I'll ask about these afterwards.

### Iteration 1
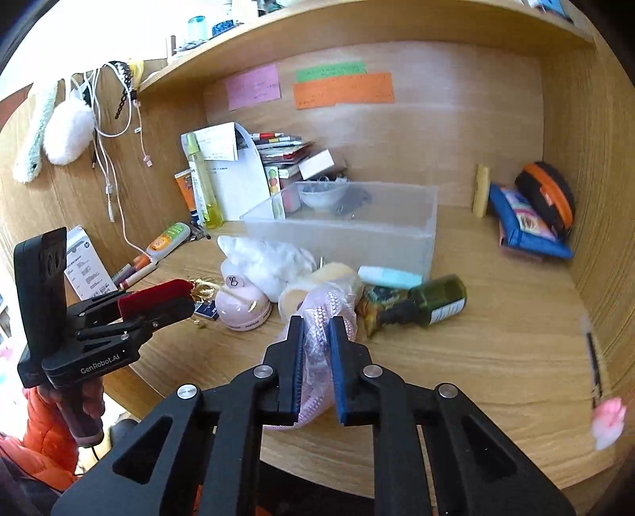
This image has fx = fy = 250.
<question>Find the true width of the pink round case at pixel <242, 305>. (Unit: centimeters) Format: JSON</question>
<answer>{"answer_cm": 6.2}</answer>
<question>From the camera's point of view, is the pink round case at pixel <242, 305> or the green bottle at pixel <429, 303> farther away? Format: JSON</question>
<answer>{"answer": "pink round case"}</answer>

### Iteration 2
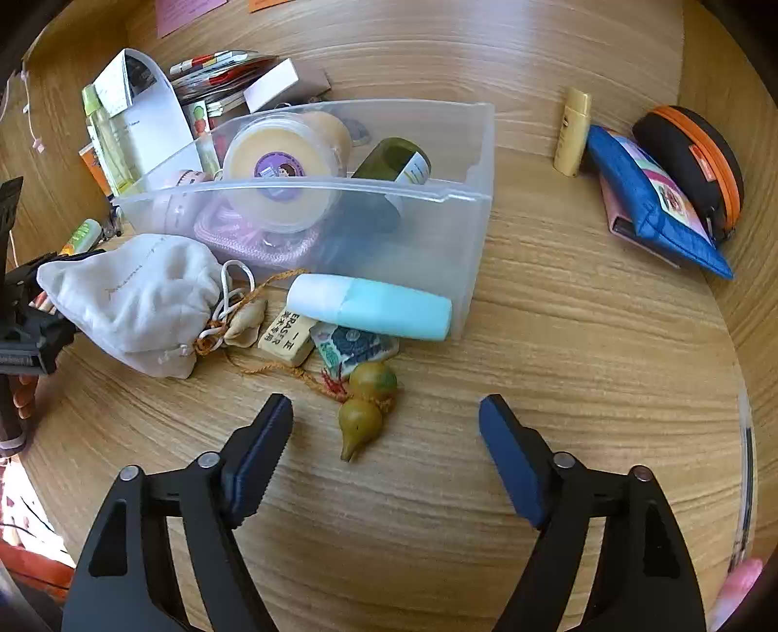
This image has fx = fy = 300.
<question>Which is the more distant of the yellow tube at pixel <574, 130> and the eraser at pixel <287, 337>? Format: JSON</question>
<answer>{"answer": "yellow tube"}</answer>
